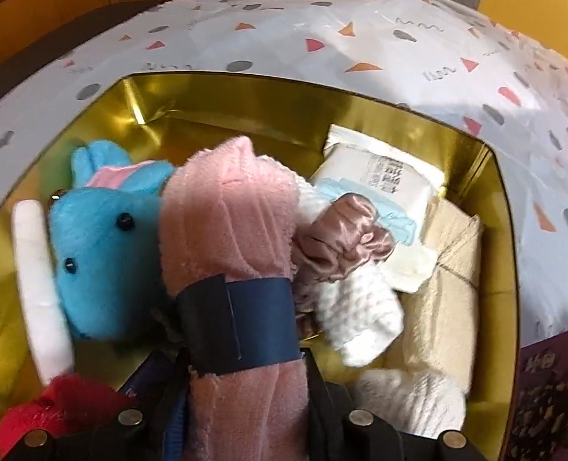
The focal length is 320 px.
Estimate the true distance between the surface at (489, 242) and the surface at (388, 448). approx. 13.5 cm
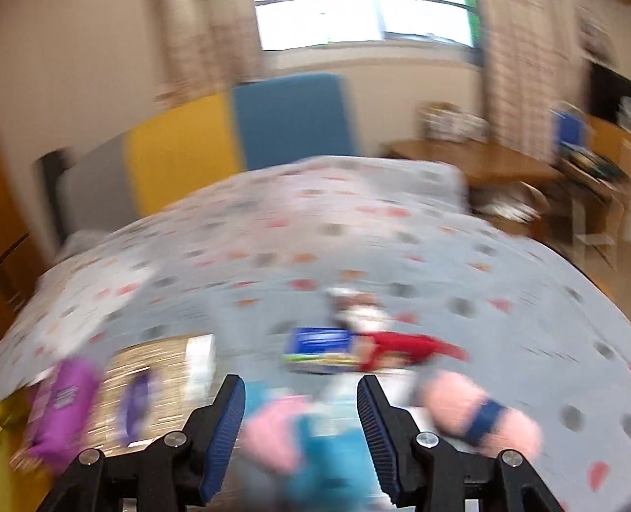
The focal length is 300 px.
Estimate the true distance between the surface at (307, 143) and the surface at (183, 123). approx. 41.2 cm
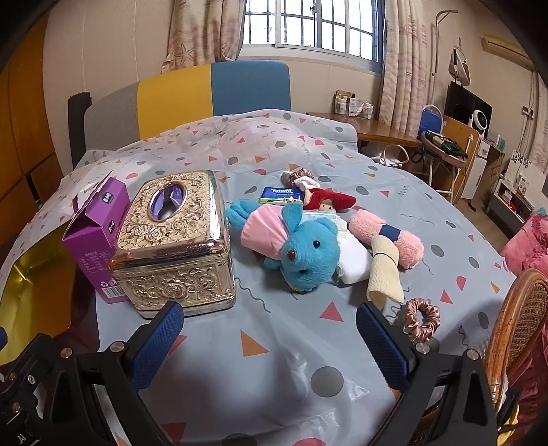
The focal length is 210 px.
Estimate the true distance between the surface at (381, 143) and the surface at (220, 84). approx. 83.0 cm
